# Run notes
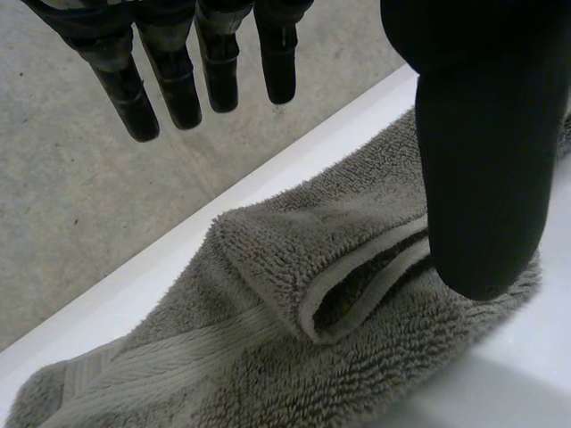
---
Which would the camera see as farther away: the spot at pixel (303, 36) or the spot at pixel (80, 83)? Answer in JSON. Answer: {"value": "spot at pixel (303, 36)"}
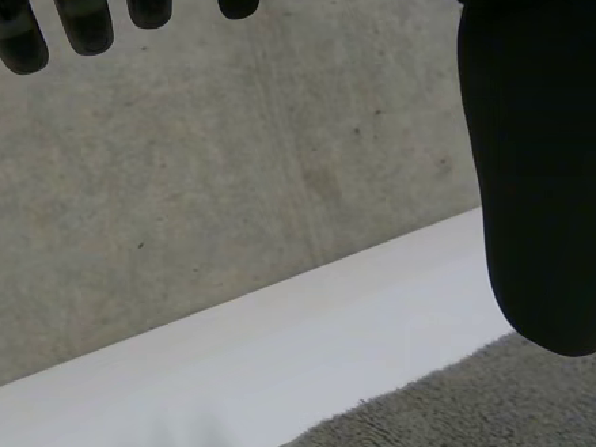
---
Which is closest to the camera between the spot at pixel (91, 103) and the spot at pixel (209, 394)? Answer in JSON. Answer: {"value": "spot at pixel (209, 394)"}
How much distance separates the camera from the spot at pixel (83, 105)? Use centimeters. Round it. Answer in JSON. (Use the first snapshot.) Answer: {"value_cm": 55}
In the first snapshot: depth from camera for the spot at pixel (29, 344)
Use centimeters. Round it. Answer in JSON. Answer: {"value_cm": 47}
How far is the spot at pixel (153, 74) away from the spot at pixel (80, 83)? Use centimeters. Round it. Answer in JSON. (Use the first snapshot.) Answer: {"value_cm": 11}
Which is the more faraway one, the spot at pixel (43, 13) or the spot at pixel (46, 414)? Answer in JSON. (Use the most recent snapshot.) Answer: {"value": "spot at pixel (43, 13)"}
